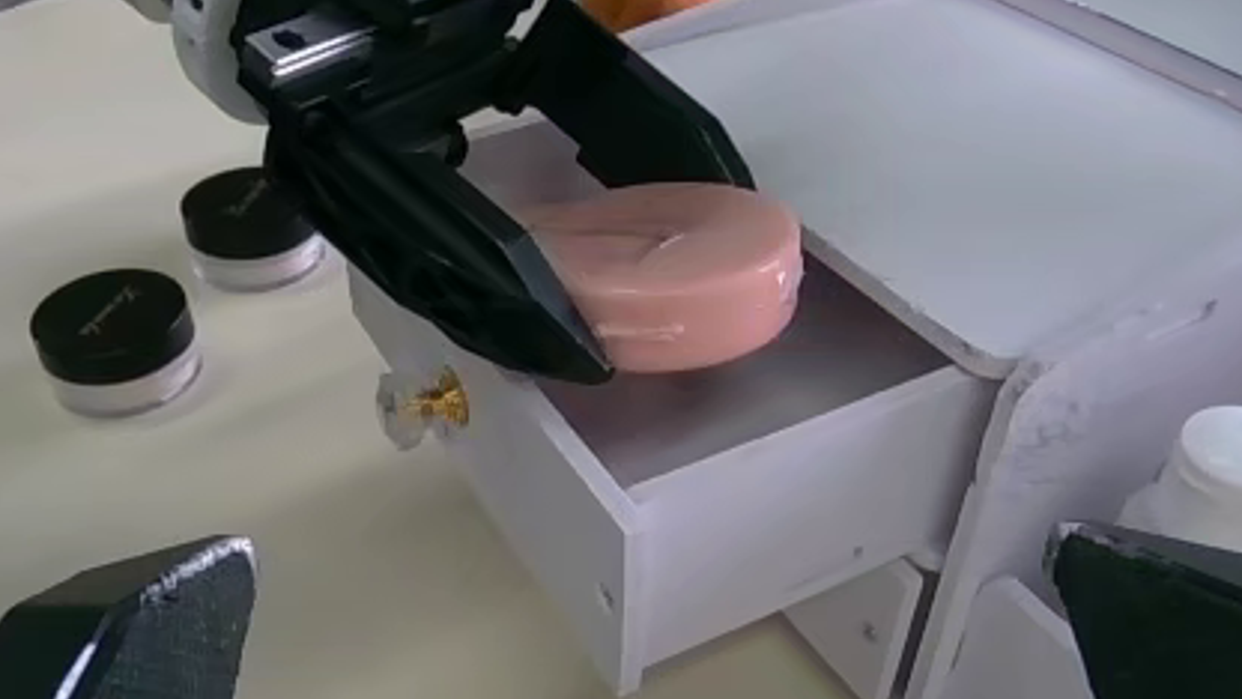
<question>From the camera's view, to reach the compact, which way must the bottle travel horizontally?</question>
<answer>left</answer>
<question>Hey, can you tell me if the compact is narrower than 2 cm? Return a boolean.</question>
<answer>false</answer>
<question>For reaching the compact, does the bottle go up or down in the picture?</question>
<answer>up</answer>
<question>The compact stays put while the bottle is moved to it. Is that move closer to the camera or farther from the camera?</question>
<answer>farther</answer>
